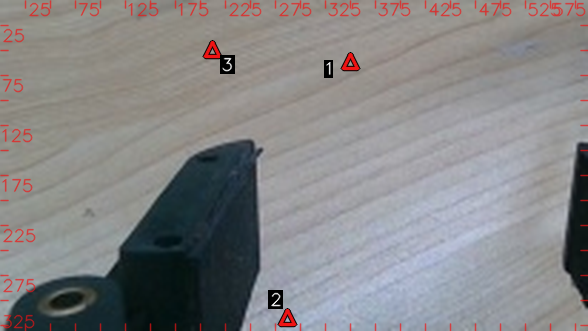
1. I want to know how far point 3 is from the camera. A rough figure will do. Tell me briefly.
Depth: 21 centimetres.
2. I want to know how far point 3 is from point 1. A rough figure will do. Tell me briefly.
Just about 5 centimetres.
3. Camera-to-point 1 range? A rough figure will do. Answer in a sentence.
It's roughly 20 centimetres from the lens.
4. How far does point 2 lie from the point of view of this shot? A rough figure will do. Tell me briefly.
14 centimetres.
